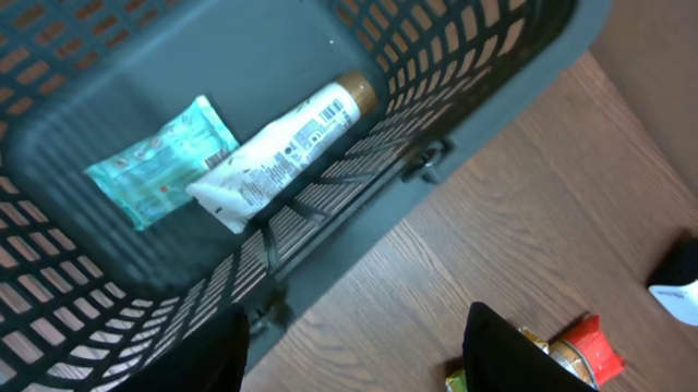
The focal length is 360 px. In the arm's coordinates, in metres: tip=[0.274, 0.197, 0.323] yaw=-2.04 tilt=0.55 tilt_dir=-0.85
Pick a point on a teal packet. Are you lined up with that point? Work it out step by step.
Teal packet: pixel (144, 175)
Where the gripper would land: (319, 283)
Gap right in the picture ≈ -0.141 m
Gap up in the picture ≈ 0.064 m
Picture right, in the arm's axes = (cos(yaw), sin(yaw)) = (cos(-2.04), sin(-2.04)) = (-0.452, -0.892)
Picture up, in the arm's axes = (-sin(yaw), cos(yaw)) = (0.892, -0.452)
Move = gap right · picture right + gap up · picture up = -0.141 · (-0.452, -0.892) + 0.064 · (0.892, -0.452) = (0.121, 0.097) m
Target = tip + move = (0.274, 0.197) + (0.121, 0.097) = (0.395, 0.294) m
Distance to move = √(0.121² + 0.097²) = 0.155 m
Lined up (within 0.02 m)? 0.155 ≥ 0.02, so no
